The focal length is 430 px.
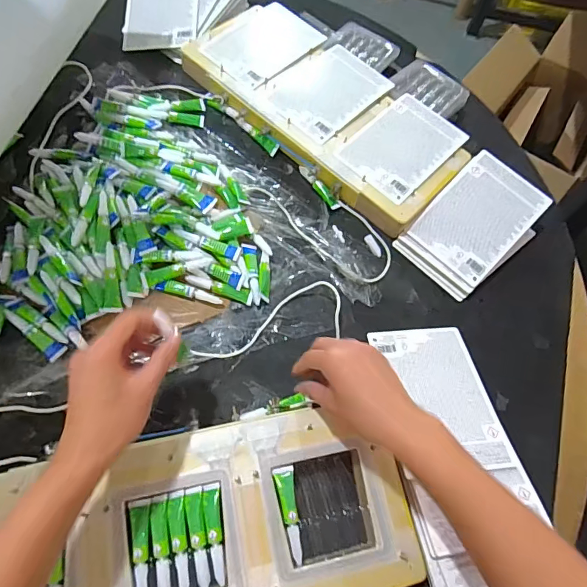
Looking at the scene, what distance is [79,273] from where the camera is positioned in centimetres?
48.7

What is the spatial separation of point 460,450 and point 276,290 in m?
0.273

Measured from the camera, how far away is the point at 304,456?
16.64 inches

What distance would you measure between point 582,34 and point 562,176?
0.498 metres

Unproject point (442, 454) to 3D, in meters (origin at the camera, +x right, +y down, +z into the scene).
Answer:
(0.117, 0.126, 0.339)

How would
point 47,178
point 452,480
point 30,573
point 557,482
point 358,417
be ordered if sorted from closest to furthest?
point 30,573 → point 452,480 → point 358,417 → point 557,482 → point 47,178

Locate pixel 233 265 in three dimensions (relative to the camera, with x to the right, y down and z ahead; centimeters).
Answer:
(-7.3, -3.4, 52.2)

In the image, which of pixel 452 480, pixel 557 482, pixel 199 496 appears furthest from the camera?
pixel 557 482

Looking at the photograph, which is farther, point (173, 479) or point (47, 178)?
point (47, 178)

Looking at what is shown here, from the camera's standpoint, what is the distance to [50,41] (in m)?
0.479

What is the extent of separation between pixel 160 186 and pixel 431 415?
1.358 feet

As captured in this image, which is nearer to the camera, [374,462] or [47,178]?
[374,462]

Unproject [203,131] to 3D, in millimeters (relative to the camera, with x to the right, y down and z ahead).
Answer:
(-129, -233, 624)

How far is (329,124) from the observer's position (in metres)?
0.600

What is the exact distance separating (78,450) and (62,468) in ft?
0.048

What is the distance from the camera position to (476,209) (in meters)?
0.571

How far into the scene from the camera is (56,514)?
0.289 meters

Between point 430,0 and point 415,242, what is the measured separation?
2.123m

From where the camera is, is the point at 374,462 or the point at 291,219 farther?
the point at 291,219

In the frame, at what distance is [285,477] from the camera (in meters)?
0.414

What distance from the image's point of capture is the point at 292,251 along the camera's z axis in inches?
21.93

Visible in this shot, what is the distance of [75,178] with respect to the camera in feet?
1.738

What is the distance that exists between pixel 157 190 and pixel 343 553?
0.451 m
